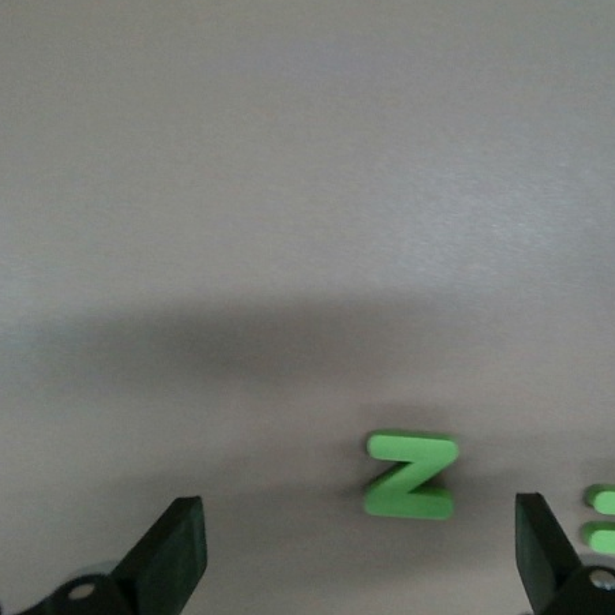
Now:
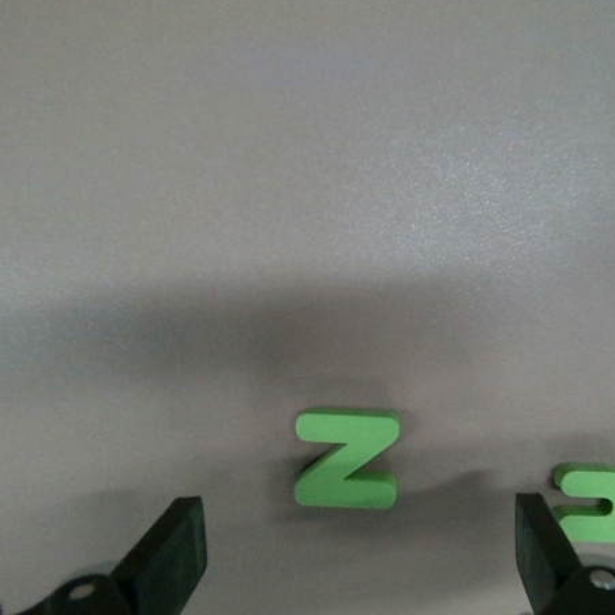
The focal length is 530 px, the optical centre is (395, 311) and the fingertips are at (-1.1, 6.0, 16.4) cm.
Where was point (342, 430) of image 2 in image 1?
[407, 450]
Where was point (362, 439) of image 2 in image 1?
[424, 459]
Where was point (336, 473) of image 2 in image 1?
[401, 488]
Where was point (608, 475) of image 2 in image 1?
out of view
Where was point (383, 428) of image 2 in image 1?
[443, 449]
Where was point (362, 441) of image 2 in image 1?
[424, 460]
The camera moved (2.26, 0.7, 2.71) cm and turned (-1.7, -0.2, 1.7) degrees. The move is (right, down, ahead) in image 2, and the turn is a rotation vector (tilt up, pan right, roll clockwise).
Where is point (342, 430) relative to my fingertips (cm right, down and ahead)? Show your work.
Same point in image 1: (407, 450)
Lens distortion: small
With the camera's turn undone = (407, 450) rotated by (1.7, 0.2, -1.7) degrees = (413, 433)
Disparity in x = 413 - 342 = 71 px
Pixels from centre = 413 - 395 = 18 px
Depth = (focal length * move right - pixels from centre * move ahead) / disparity = (530 * 2.26 - 18 * 2.71) / 71 = (1197.8 - 48.78) / 71 = 1149.02 / 71 = 16.2 cm
Right of the camera = (x - centre x) * depth / focal length = (342 - 395) * 16.2 / 530 = -1.6 cm
Down from the camera = (y - centre y) * depth / focal length = (430 - 311) * 16.2 / 530 = 3.6 cm
Offset = (right, down, depth) - fingertips = (-1.6, 3.6, 16.2) - (-1.1, 6.0, 16.4) = (-0.5, -2.4, -0.2) cm
Would closing now pinch that exact spot? no
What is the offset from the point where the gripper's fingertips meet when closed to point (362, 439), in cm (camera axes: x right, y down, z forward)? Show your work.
Same point in image 1: (424, 459)
Lens distortion: small
With the camera's turn undone = (424, 459) rotated by (1.7, 0.2, -1.7) degrees = (430, 441)
Disparity in x = 430 - 362 = 68 px
Pixels from centre = 430 - 395 = 35 px
Depth = (focal length * move right - pixels from centre * move ahead) / disparity = (530 * 2.26 - 35 * 2.71) / 68 = (1197.8 - 94.85) / 68 = 1102.95 / 68 = 16.2 cm
Right of the camera = (x - centre x) * depth / focal length = (362 - 395) * 16.2 / 530 = -1.0 cm
Down from the camera = (y - centre y) * depth / focal length = (439 - 311) * 16.2 / 530 = 3.9 cm
Offset = (right, down, depth) - fingertips = (-1.0, 3.9, 16.2) - (-1.1, 6.0, 16.4) = (0.1, -2.1, -0.2) cm
Would closing now pinch that exact spot? no
